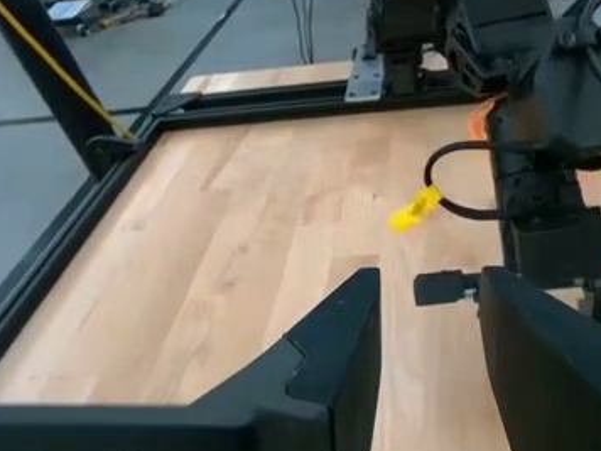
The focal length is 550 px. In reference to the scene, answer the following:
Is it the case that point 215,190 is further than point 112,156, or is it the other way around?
point 112,156

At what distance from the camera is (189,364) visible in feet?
1.651

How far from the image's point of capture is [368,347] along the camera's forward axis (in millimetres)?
81

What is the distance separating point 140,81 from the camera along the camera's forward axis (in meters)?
3.395

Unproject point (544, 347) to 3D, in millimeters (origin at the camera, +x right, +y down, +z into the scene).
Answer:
(33, 16, 70)

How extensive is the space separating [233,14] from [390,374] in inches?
155.48

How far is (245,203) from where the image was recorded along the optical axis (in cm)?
66.8

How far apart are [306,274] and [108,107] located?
294.6cm

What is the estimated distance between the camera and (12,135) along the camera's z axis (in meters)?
3.142

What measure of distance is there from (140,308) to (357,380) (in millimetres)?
529

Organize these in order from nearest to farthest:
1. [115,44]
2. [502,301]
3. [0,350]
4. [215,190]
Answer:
[502,301] → [0,350] → [215,190] → [115,44]

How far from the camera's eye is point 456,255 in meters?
0.520

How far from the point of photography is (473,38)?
1.118 feet

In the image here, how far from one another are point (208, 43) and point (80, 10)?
134.5cm

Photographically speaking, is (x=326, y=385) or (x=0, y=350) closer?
(x=326, y=385)

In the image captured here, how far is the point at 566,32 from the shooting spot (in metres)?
0.290

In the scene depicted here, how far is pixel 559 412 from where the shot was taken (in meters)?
0.067

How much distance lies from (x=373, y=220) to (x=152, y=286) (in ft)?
0.786

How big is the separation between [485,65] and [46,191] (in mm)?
2587

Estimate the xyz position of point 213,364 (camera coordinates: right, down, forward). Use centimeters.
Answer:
(-7.3, 12.0, 49.6)

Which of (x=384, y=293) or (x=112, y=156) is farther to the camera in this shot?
(x=112, y=156)

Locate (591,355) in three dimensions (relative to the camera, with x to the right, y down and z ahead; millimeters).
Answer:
(37, 17, 65)

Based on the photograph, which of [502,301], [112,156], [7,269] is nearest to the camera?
[502,301]
